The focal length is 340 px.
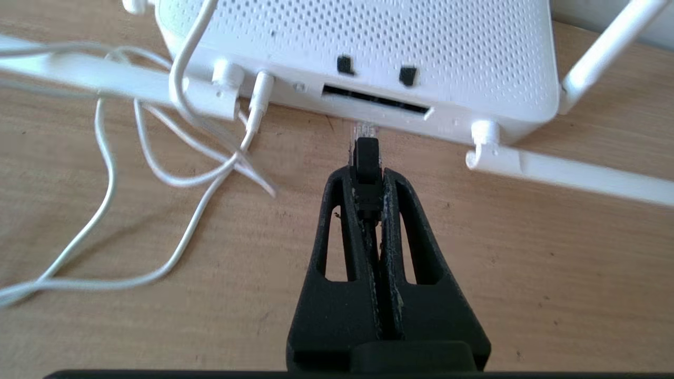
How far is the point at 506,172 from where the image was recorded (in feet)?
0.582

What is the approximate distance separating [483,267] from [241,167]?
0.137m

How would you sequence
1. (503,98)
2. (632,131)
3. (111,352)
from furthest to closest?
(632,131) > (503,98) > (111,352)

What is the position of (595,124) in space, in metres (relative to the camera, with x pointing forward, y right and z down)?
(0.223, 0.170, -0.045)

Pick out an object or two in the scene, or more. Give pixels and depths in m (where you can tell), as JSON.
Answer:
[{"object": "router", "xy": [447, 57], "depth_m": 0.176}, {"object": "white cord", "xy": [173, 173]}]

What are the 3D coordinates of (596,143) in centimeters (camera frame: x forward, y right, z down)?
(21.8, 16.6, -3.2)

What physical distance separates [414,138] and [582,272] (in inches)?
4.65

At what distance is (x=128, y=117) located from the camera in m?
0.180

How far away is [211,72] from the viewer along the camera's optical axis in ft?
0.565

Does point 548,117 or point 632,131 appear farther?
point 632,131

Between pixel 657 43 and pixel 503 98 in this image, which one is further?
pixel 657 43

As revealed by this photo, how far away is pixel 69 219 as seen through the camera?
6.30 inches

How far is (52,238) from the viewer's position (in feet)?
0.514

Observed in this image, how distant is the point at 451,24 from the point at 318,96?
0.081 metres

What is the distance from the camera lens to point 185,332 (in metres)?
0.152

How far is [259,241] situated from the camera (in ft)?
0.558

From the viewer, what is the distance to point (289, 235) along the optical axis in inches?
6.79

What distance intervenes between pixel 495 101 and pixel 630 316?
0.450 feet
